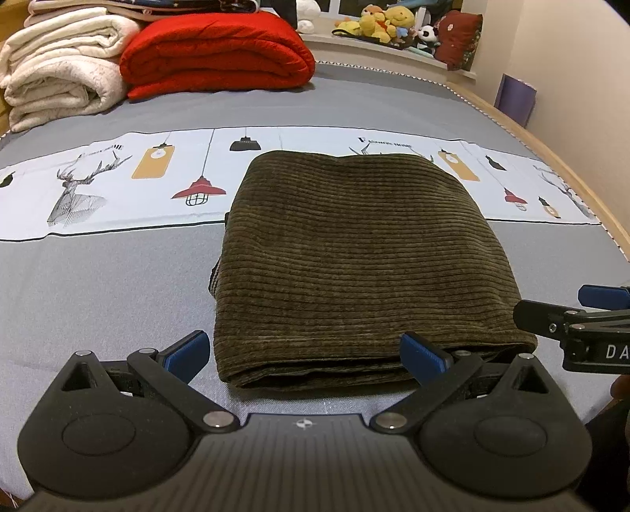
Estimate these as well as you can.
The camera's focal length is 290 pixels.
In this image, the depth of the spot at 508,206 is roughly 19.0 in.
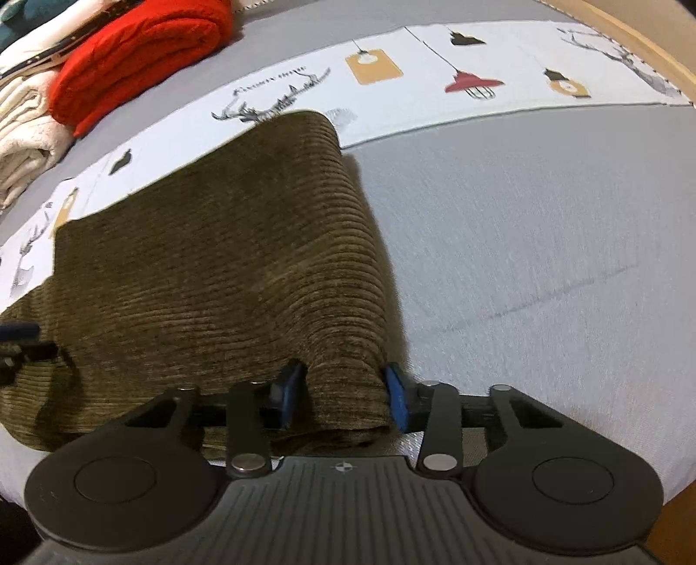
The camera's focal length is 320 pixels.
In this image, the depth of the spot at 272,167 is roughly 7.1 in.
